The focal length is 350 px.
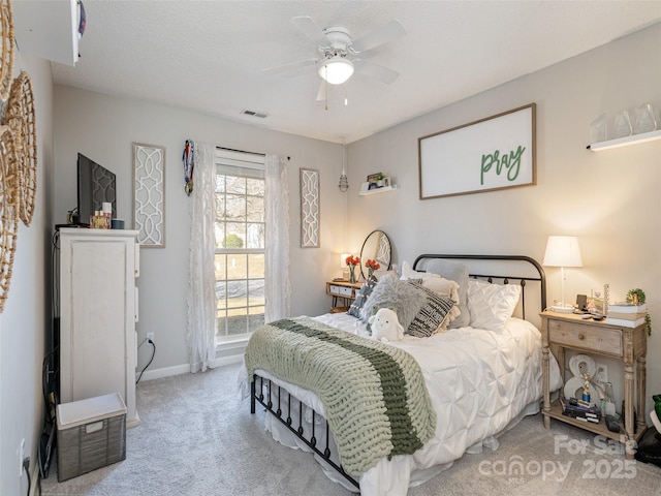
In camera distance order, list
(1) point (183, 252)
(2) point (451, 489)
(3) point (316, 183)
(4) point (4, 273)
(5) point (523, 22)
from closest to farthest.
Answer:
(4) point (4, 273), (2) point (451, 489), (5) point (523, 22), (1) point (183, 252), (3) point (316, 183)

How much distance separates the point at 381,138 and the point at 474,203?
1.55 m

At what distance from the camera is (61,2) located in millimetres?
1038

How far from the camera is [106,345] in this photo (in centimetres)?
247

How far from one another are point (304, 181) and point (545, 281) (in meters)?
2.91

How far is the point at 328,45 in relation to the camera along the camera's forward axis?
234 cm

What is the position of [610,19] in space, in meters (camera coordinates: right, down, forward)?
(1.76, -1.43, 2.18)

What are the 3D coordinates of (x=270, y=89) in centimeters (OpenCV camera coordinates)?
(-54, -143, 313)

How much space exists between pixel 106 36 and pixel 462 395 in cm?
325

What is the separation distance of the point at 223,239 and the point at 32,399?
2262 millimetres

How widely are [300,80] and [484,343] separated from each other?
2522mm

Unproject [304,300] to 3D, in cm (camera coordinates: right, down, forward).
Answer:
(-34, 67, 447)

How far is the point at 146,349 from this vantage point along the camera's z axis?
341 centimetres

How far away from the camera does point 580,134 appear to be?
2.60 meters

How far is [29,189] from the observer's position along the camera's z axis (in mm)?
1605

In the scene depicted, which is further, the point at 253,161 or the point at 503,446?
the point at 253,161

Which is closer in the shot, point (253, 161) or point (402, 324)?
point (402, 324)

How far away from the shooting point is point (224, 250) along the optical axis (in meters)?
3.93

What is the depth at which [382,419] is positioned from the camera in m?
1.65

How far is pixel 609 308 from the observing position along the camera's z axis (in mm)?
2174

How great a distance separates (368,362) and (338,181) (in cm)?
335

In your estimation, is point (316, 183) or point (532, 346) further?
point (316, 183)

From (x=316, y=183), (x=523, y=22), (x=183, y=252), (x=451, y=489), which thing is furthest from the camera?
(x=316, y=183)
